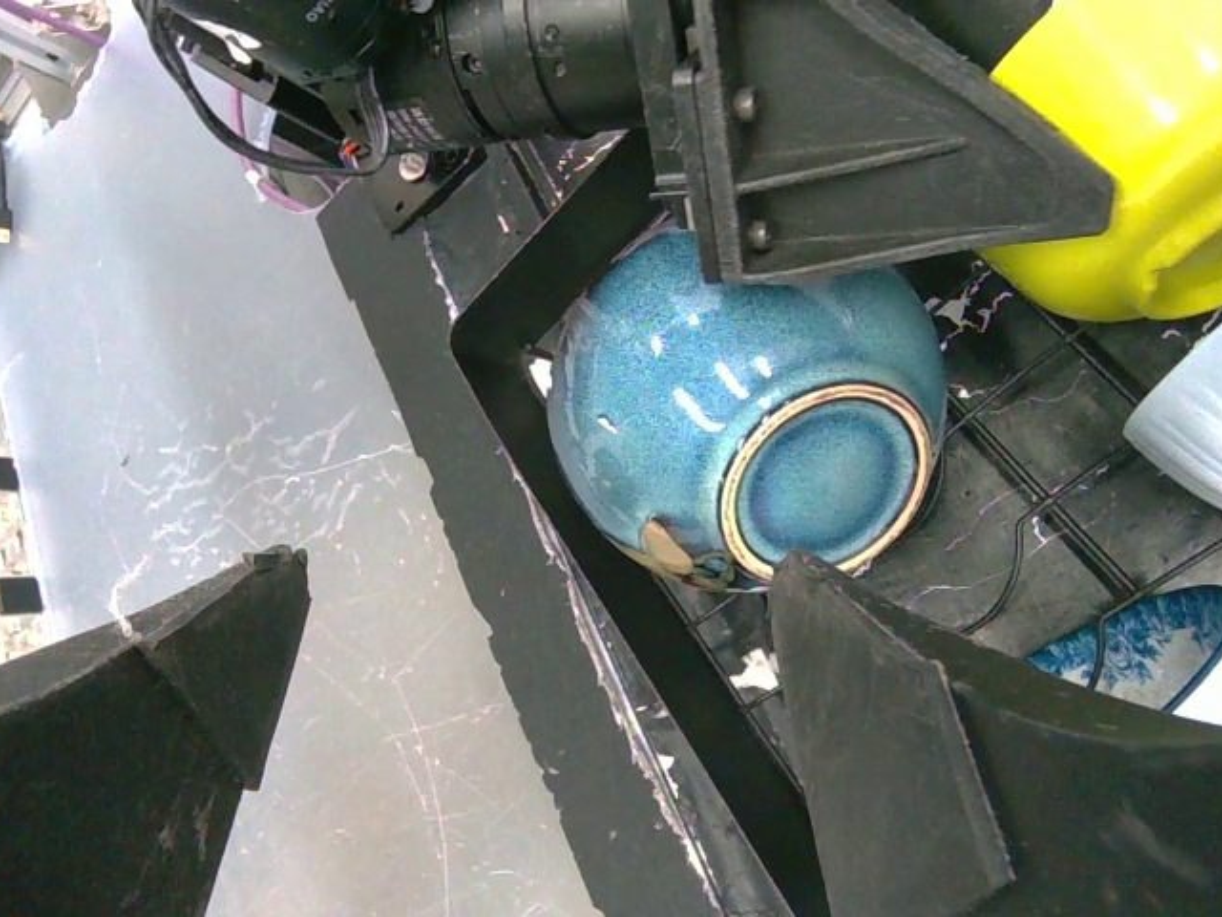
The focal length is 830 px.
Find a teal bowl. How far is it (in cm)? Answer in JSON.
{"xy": [739, 423], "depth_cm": 20.4}
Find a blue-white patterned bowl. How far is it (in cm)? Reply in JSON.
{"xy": [1159, 642], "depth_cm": 22.8}
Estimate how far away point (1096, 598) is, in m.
0.262
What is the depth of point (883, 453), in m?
0.215
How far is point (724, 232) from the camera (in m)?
0.187
